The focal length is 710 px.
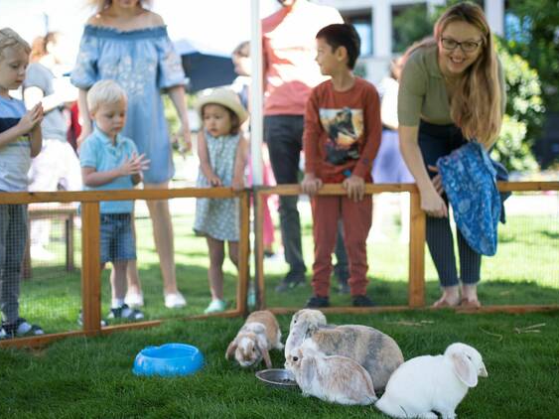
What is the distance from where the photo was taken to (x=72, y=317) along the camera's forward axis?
11.3 feet

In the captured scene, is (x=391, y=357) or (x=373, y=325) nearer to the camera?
(x=391, y=357)

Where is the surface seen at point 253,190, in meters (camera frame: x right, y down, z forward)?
(-0.13, -0.10, 3.70)

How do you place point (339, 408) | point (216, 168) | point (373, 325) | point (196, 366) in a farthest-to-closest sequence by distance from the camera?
point (216, 168), point (373, 325), point (196, 366), point (339, 408)

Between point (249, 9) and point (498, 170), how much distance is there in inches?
62.4

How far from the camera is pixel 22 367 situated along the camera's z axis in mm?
2779

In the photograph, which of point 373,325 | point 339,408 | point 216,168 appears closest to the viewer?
point 339,408

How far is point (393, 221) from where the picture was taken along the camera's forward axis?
8.46 meters

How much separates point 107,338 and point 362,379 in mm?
1447

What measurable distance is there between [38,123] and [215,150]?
1075 millimetres

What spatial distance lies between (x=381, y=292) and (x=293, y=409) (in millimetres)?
2094

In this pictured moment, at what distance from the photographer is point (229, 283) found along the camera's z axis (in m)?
4.07

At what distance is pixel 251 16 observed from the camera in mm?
3773

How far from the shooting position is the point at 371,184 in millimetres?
3675

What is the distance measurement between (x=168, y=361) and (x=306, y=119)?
173cm

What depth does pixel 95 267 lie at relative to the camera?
3336mm

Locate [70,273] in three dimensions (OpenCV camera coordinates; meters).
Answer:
(-1.04, 0.32, 3.58)

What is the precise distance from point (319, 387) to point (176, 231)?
2668mm

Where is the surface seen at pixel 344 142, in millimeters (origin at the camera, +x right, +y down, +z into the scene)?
(350, -364, 3851)

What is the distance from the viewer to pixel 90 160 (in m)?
3.71

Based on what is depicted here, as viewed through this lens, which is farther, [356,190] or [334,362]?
[356,190]

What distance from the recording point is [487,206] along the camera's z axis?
11.6 ft

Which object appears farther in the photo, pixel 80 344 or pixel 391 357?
pixel 80 344
